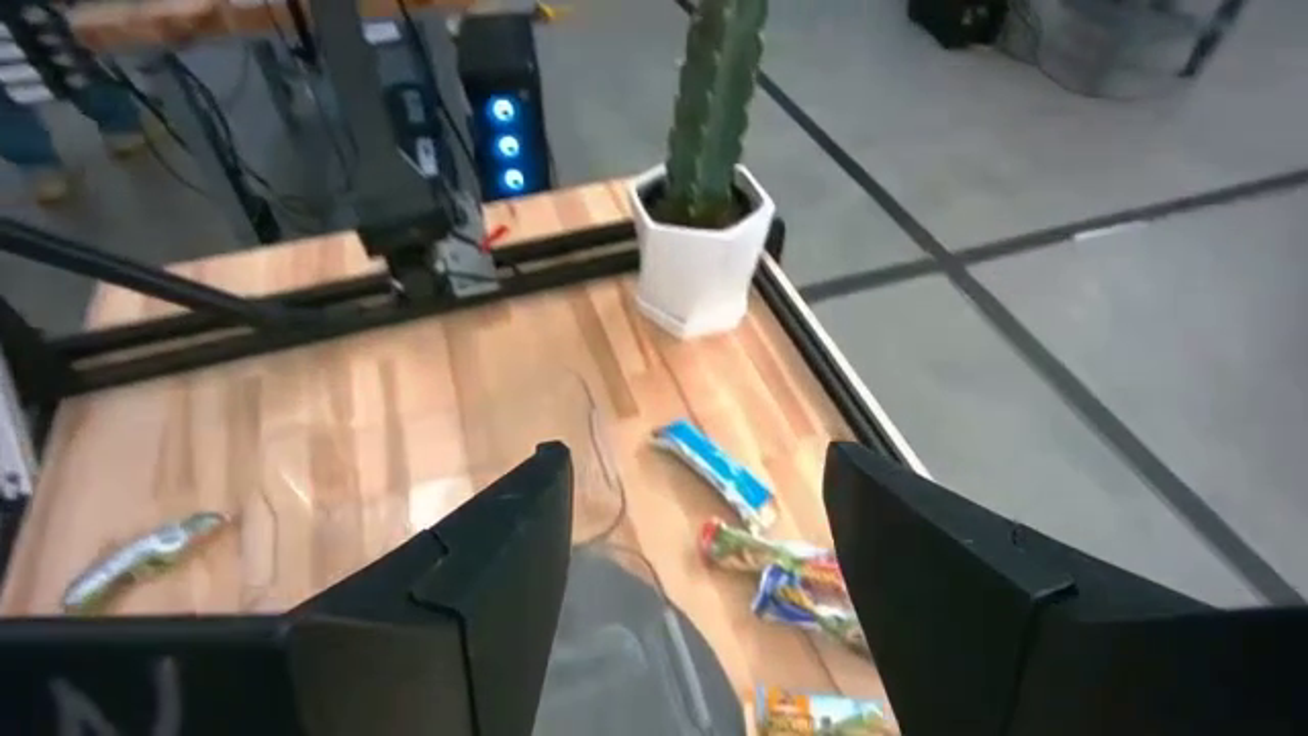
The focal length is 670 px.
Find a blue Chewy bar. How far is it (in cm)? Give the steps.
Pixel: (679, 438)
Endpoints: (666, 425), (773, 520)
Apparent size = √((773 − 666)² + (520 − 425)²) = 143 px
Actual size ≈ 12.5 cm
Depth = focal length × actual size ÷ apparent size = 670 × 12.5 ÷ 143 = 58.6 cm
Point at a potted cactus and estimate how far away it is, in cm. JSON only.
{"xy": [702, 205], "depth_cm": 62.9}
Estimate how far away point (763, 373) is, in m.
0.687
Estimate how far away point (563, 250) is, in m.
0.796
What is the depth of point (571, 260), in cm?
78.7
